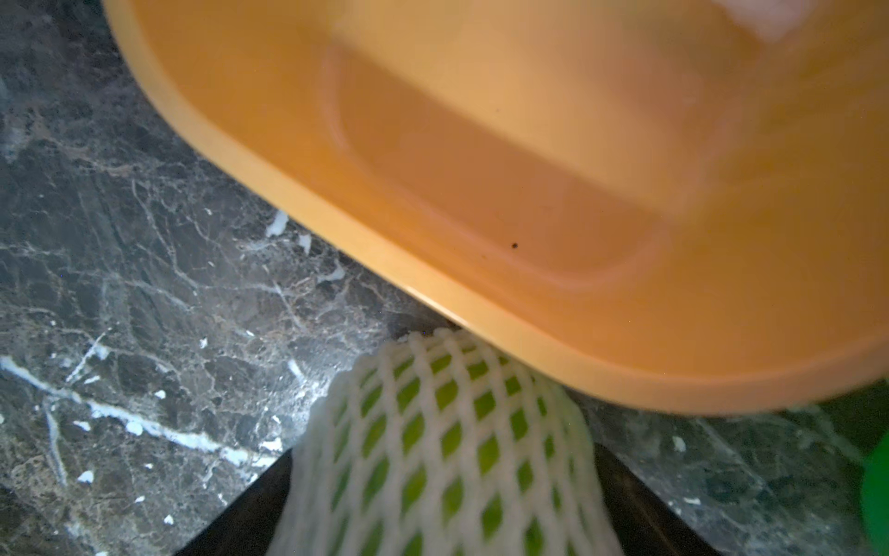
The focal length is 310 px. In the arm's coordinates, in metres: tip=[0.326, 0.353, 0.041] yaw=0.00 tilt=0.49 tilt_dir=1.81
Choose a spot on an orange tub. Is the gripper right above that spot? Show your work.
Orange tub: pixel (609, 174)
Spot straight below the gripper: (449, 429)
Error right in the image ≈ 0.055 m
Error up in the image ≈ 0.086 m
Image right, in the arm's axes = (cos(yaw), sin(yaw)) = (cos(0.00), sin(0.00)) = (1.000, 0.000)
Image up, in the arm's axes = (-sin(yaw), cos(yaw)) = (0.000, 1.000)
Move = error right × image right + error up × image up = 0.055 × (1.000, 0.000) + 0.086 × (0.000, 1.000) = (0.055, 0.086) m
New position = tip + move = (0.326, 0.353) + (0.055, 0.086) = (0.381, 0.439) m
Length of the move = √(0.055² + 0.086²) = 0.102 m
Lined up (within 0.02 m)? 0.102 ≥ 0.02, so no
